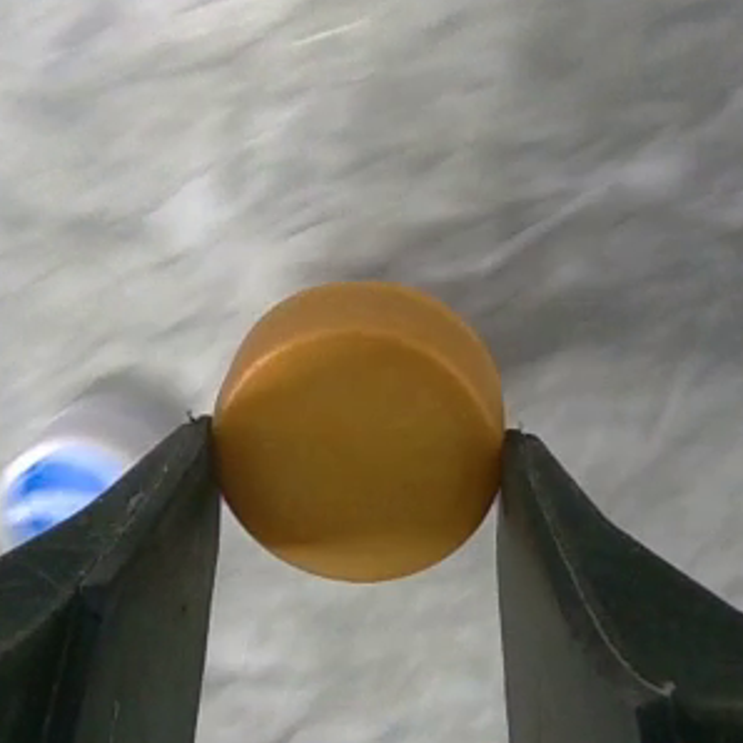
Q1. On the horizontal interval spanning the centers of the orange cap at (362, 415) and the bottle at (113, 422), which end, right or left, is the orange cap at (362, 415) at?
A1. right

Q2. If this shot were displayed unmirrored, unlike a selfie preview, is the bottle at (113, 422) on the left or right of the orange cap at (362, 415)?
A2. left

